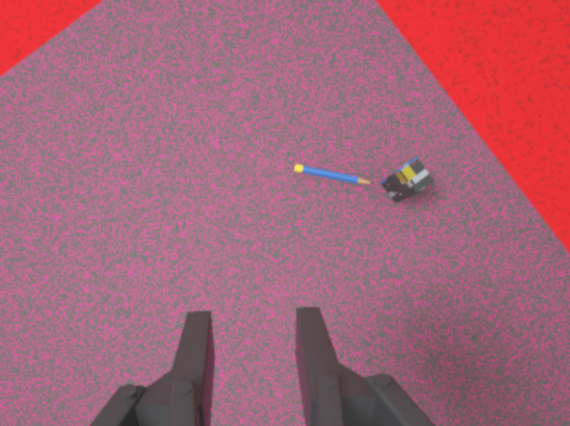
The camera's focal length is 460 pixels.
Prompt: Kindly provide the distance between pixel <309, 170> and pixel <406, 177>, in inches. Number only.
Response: 4.3

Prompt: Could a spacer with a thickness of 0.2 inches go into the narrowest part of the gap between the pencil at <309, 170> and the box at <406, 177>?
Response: Yes

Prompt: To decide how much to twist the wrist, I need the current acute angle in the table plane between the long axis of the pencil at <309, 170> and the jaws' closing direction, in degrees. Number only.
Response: 14

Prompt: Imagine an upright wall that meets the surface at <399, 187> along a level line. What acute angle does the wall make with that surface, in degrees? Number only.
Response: 0

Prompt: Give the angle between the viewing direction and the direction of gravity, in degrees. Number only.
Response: 6

